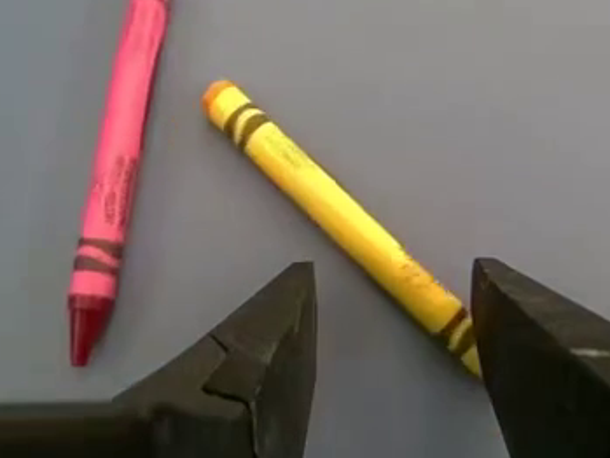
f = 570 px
I'd like the distance from the camera to the yellow crayon.
a) 7.9 cm
b) 5.4 cm
c) 11.5 cm

c

what in-plane offset gets the end effector aligned with the yellow crayon in the wrist cam view

left: 1.0 cm / up: 1.1 cm

